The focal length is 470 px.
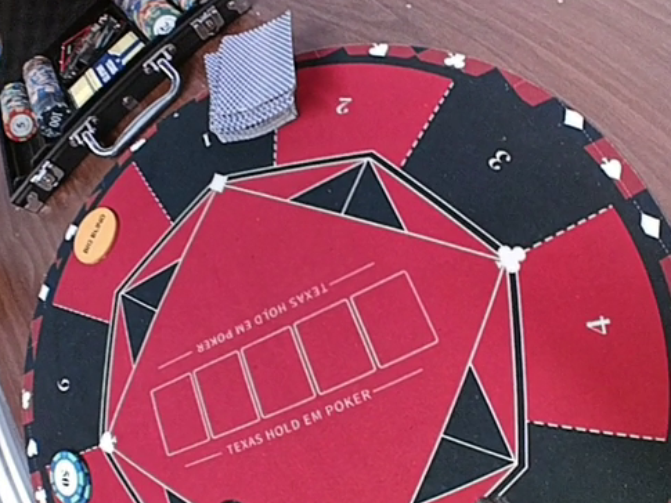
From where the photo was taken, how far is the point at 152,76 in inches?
15.51

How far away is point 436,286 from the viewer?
0.839ft

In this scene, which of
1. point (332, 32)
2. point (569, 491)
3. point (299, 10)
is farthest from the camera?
point (299, 10)

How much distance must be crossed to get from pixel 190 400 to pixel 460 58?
0.294 metres

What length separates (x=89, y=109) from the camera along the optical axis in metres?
0.377

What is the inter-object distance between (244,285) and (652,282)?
0.800 feet

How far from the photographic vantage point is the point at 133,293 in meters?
0.321

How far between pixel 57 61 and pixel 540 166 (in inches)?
20.73

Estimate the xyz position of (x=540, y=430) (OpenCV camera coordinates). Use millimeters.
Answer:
(104, 91, 211)

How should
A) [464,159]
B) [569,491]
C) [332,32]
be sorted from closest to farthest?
[569,491] → [464,159] → [332,32]

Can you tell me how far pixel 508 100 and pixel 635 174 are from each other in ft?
0.314

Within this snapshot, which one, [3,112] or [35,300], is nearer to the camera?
[35,300]

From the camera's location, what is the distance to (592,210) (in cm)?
24.2

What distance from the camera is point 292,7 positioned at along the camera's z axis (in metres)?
0.388

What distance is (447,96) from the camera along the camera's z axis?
29.9cm

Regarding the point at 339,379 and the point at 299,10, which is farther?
the point at 299,10

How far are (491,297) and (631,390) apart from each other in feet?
0.303

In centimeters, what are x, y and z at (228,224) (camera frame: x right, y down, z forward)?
(-7.2, -1.9, 31.5)

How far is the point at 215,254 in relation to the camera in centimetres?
31.0

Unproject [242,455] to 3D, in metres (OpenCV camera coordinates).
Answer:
(-0.055, 0.119, 0.254)

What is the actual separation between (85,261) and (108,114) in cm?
14.3

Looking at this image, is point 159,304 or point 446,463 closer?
point 446,463

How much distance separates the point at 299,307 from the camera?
0.277 meters
